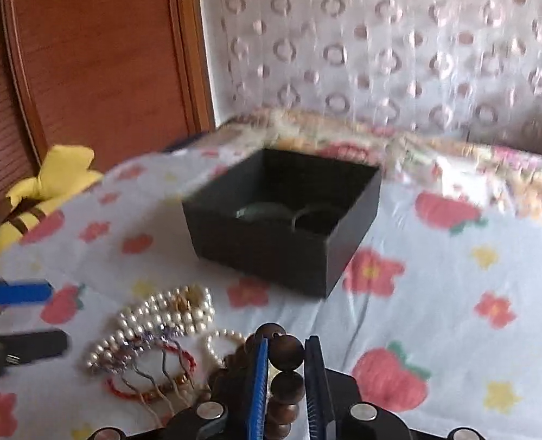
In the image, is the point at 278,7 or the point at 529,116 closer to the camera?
the point at 529,116

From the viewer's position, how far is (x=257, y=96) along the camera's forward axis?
221.2 cm

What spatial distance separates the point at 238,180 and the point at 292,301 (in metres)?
0.14

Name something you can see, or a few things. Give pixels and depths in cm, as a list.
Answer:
- pearls (157, 321): 22.0 cm
- bed (477, 359): 17.6 cm

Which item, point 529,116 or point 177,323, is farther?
point 529,116

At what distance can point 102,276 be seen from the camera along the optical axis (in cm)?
28.6

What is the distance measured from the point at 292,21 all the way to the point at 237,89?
631 mm

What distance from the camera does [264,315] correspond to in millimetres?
231

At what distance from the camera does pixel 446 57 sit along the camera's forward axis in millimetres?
1573

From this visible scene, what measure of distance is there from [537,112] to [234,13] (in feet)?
6.47

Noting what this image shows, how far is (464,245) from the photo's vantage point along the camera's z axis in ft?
0.90

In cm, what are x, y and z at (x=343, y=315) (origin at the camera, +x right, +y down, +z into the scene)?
(5.1, 6.7, 22.4)

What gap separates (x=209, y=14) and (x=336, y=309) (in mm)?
2354

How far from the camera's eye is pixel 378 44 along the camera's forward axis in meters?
1.71

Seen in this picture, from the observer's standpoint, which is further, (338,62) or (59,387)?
(338,62)

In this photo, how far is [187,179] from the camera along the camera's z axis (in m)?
0.43

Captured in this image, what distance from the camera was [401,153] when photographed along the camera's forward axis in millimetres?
1111

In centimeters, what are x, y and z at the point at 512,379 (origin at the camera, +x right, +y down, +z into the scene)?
(15.8, 9.9, 15.8)
